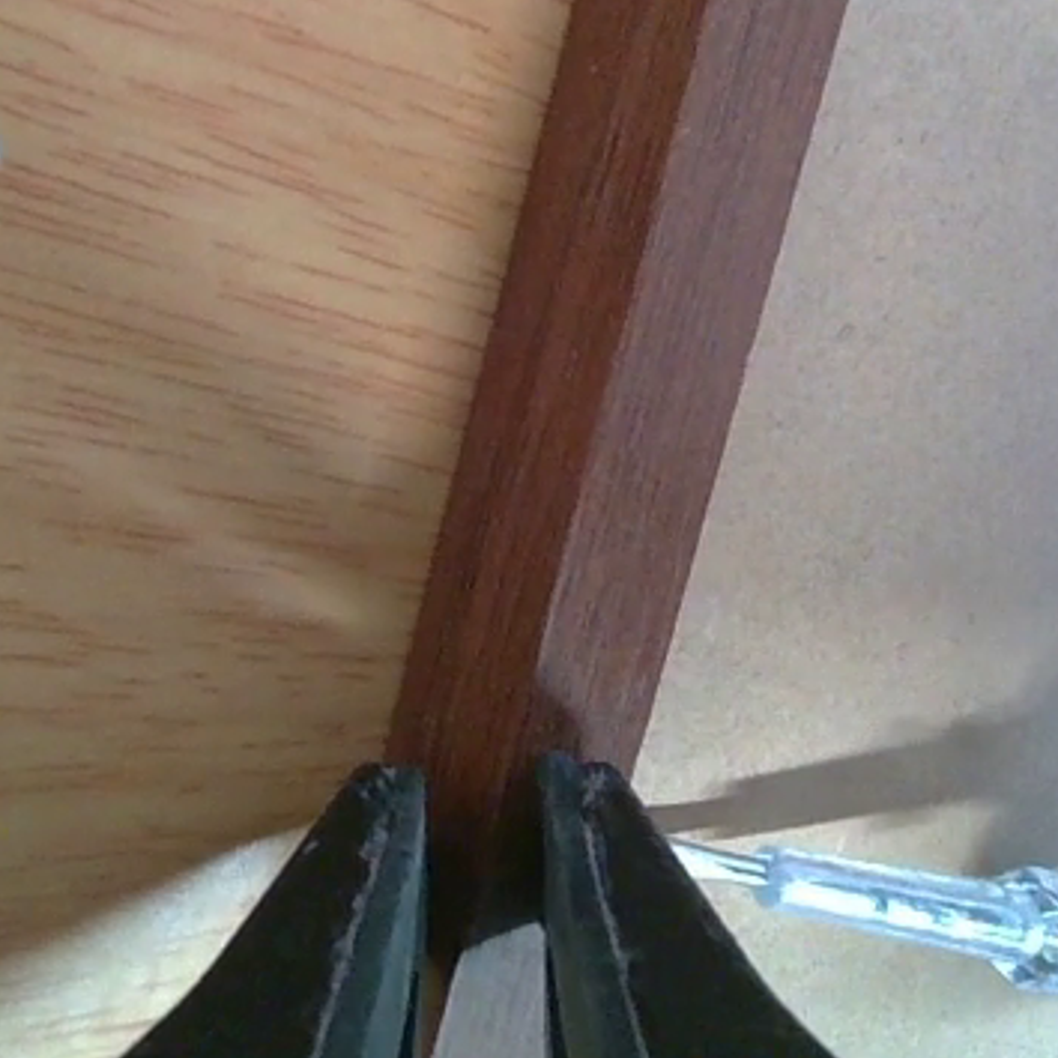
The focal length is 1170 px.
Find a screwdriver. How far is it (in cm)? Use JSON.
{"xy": [1056, 936], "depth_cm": 12.8}
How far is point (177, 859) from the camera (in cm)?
9.4
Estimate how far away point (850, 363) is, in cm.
11.9
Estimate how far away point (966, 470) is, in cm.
13.6
